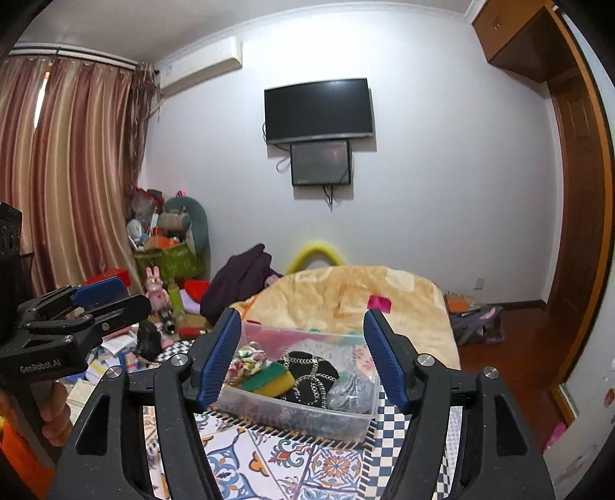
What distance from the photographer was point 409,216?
149.3cm

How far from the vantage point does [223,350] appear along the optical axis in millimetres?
91

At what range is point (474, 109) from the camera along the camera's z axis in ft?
3.683

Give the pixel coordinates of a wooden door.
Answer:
[577,231]

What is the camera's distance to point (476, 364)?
1004 millimetres

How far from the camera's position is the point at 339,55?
49.81 inches

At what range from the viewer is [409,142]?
4.429 feet

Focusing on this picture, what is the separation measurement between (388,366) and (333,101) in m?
1.649

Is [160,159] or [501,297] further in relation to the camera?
[160,159]

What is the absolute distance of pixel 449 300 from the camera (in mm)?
1369

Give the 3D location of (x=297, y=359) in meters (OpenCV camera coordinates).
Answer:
(-0.004, 0.164, 0.348)

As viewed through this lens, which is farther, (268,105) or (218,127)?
(218,127)

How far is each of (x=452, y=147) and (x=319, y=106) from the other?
3.143 feet

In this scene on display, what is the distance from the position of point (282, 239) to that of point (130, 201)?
149.0cm

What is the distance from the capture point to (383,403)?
0.293 metres

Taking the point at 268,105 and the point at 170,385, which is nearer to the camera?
the point at 170,385

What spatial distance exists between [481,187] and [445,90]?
29.45 inches

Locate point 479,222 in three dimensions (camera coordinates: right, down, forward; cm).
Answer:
(129.7, -24.0, 135.4)
